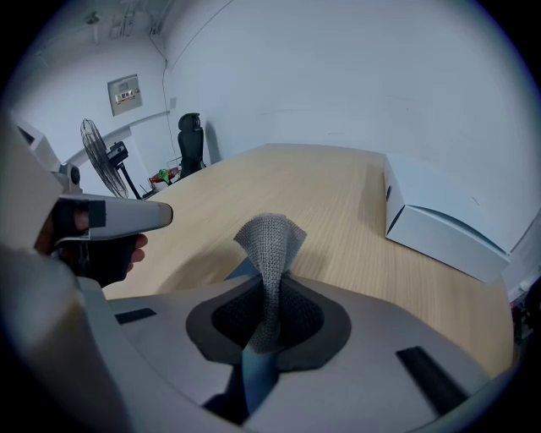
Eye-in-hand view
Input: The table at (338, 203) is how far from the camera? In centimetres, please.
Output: 22.2
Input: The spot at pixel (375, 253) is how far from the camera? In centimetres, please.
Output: 13.2
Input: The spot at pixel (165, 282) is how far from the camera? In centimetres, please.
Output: 13.4
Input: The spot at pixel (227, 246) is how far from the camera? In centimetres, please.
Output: 17.7
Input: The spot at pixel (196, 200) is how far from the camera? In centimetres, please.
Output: 30.9
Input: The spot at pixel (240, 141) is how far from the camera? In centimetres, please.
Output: 106.5
